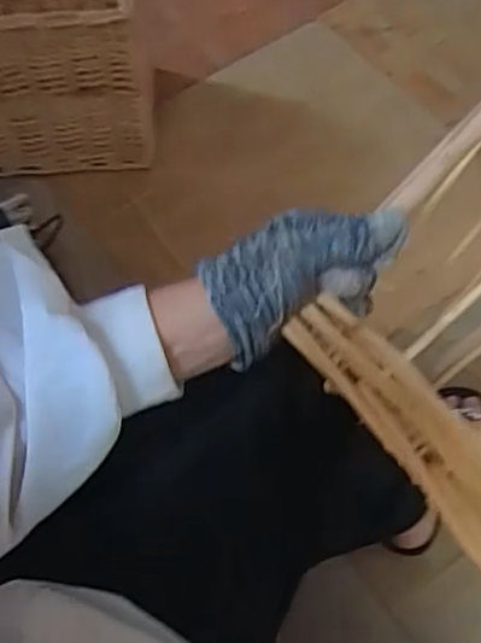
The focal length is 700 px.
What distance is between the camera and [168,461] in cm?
45.2

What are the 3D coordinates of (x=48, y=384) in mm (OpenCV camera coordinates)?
(-101, 33, 365)

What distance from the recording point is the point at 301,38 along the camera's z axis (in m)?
1.461

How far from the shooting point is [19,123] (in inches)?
45.10

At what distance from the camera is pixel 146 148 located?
120.1 centimetres

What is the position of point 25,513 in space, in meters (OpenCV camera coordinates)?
(-0.128, 0.115, 0.404)

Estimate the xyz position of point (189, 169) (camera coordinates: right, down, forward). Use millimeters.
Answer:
(-90, -262, 1260)

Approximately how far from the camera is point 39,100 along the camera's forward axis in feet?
3.640

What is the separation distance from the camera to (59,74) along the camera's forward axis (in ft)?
3.492

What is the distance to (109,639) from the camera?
412mm

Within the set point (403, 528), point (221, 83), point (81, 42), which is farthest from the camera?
point (221, 83)

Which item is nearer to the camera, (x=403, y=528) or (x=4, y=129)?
(x=403, y=528)

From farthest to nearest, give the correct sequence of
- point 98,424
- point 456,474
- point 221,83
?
point 221,83 > point 98,424 > point 456,474

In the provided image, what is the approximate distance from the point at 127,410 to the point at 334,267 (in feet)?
0.471

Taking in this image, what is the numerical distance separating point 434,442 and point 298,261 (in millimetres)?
119

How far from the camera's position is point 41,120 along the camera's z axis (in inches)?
44.92

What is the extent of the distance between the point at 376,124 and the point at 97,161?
0.600 meters

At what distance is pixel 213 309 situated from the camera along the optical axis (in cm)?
38.6

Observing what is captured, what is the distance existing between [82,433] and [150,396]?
0.146 ft

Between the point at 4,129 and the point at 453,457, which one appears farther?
the point at 4,129

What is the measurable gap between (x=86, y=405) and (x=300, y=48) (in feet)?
4.054

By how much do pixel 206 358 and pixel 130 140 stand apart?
2.805 feet
